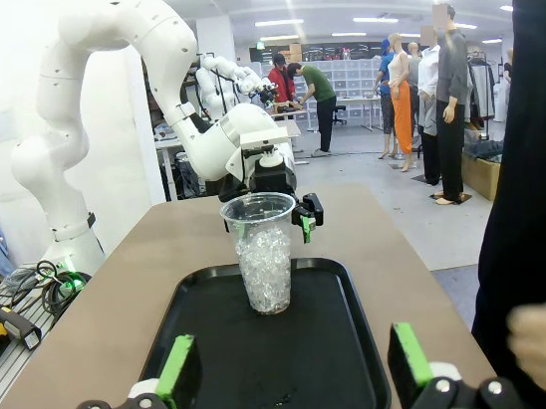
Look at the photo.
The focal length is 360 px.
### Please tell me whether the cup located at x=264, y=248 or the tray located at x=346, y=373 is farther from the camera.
The cup

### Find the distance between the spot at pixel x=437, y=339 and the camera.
Approximately 1.2 ft

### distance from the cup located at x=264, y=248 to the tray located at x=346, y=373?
Approximately 0.6 ft

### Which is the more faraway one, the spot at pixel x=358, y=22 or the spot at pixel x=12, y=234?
The spot at pixel x=358, y=22

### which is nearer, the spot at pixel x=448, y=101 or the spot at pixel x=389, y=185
The spot at pixel x=448, y=101

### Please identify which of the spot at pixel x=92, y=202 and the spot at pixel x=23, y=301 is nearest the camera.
The spot at pixel x=23, y=301

